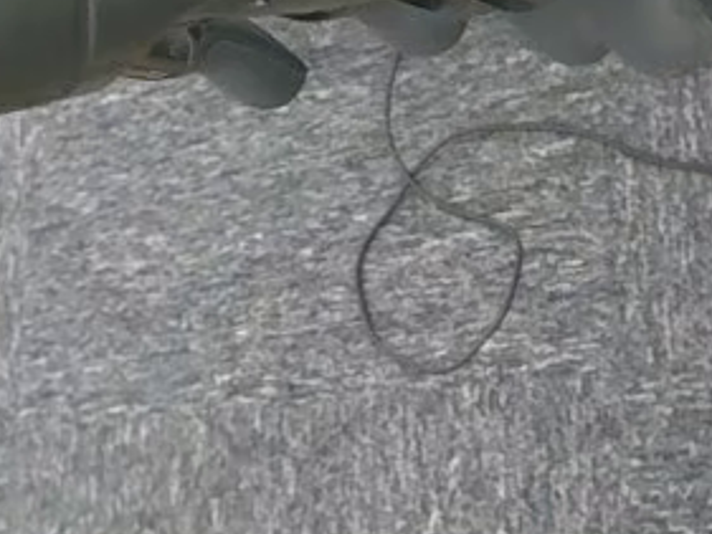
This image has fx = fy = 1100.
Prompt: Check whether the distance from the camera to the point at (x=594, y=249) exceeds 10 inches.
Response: Yes

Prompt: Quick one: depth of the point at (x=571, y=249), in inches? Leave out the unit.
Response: 25.5

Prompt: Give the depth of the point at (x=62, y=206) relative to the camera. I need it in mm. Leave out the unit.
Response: 851

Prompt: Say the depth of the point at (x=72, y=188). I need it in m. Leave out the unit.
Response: 0.852

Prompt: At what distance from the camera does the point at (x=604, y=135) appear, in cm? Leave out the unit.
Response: 66.0

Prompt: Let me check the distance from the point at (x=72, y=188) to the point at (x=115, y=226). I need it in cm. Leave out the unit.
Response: 5.8

